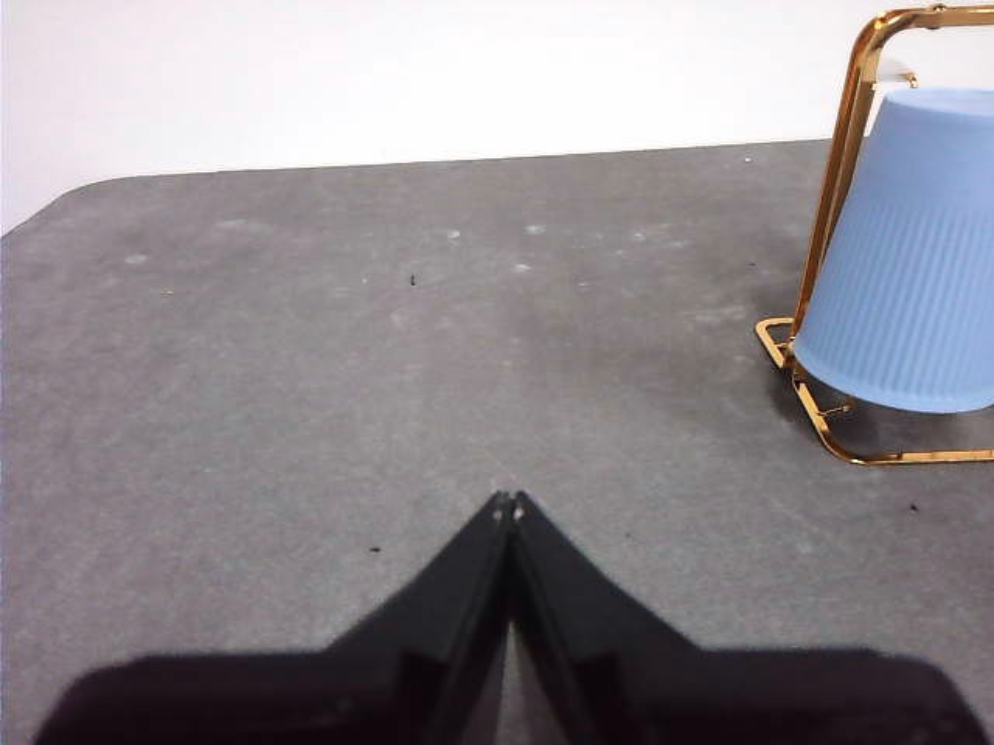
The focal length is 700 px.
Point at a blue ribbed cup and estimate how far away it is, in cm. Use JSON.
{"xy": [895, 334], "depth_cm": 26.6}
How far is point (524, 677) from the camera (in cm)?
10.8
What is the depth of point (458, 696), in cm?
8.1
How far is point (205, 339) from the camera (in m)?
0.422
